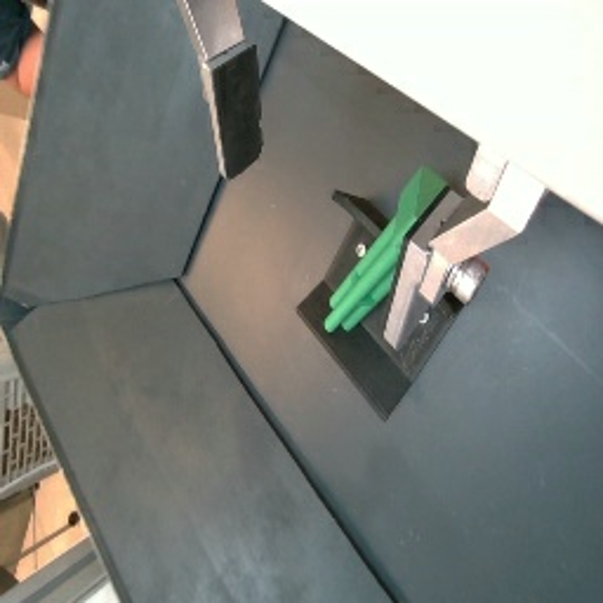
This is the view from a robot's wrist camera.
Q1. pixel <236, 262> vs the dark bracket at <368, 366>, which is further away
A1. Pixel <236, 262>

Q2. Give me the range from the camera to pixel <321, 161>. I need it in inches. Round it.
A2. 15 inches

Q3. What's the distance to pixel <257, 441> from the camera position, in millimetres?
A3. 432 millimetres

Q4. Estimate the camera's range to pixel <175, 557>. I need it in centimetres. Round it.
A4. 39 centimetres

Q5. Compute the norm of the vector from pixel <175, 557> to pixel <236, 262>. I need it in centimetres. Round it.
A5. 26 centimetres

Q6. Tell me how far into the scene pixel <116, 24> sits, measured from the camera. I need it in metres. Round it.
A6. 0.38 metres

